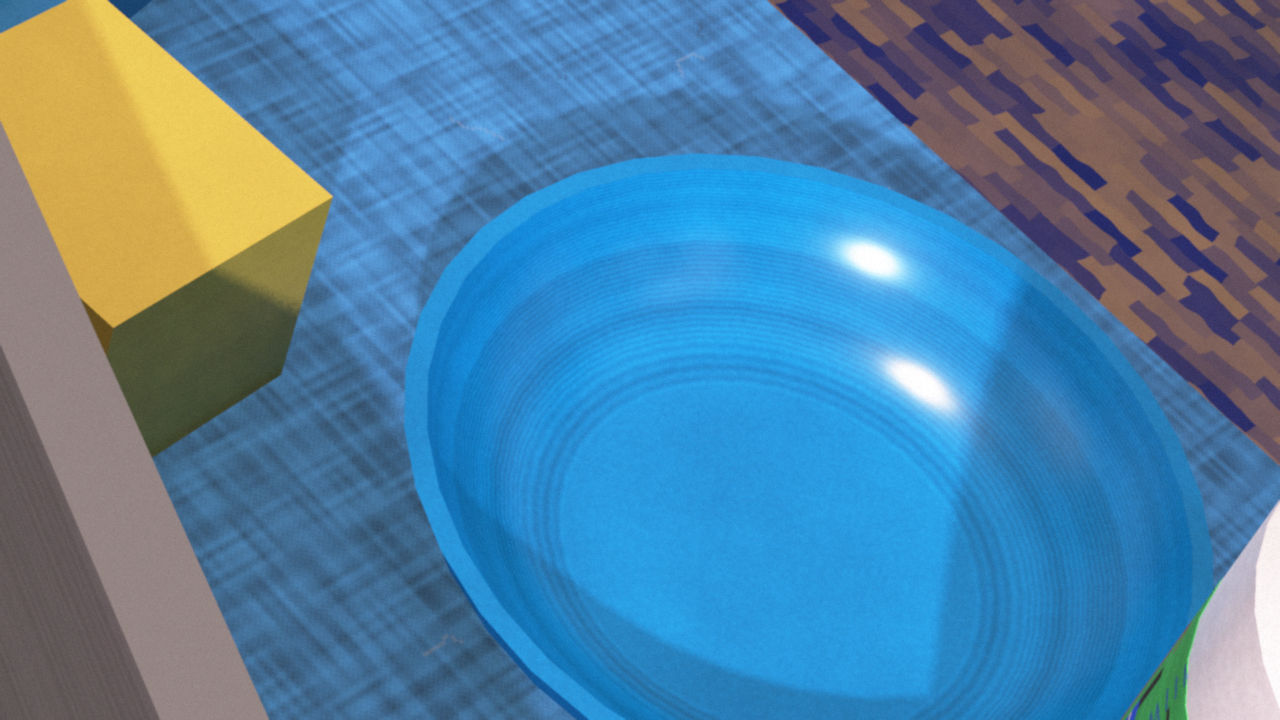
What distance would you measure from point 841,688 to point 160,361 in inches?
3.95

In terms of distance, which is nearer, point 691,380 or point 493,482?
point 493,482

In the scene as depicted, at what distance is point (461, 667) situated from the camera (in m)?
0.38

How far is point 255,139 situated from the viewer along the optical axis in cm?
37.8

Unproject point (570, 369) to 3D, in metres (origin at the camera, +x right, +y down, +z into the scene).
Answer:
(-0.010, 0.001, 0.408)

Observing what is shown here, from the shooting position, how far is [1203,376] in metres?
1.83

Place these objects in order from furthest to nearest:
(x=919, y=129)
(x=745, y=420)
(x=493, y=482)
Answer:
1. (x=919, y=129)
2. (x=745, y=420)
3. (x=493, y=482)

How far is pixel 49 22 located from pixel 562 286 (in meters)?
0.08

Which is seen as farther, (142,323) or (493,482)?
(493,482)

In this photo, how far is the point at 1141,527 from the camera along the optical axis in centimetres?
40.4

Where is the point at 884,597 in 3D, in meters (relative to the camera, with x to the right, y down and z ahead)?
(0.034, 0.033, 0.401)

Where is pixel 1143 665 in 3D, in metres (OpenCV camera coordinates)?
(0.067, 0.041, 0.386)

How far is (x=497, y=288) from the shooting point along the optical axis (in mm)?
398

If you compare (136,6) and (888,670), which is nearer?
(888,670)

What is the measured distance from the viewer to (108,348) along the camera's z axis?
35.4cm

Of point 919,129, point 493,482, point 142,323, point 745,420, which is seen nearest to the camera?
point 142,323

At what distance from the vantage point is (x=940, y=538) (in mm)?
411

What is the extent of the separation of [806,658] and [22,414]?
0.13 meters

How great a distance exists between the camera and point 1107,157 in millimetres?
1949

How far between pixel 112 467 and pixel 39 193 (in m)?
0.08

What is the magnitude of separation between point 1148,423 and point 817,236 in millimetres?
55

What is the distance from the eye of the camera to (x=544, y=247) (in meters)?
0.41

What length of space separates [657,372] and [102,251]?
90mm
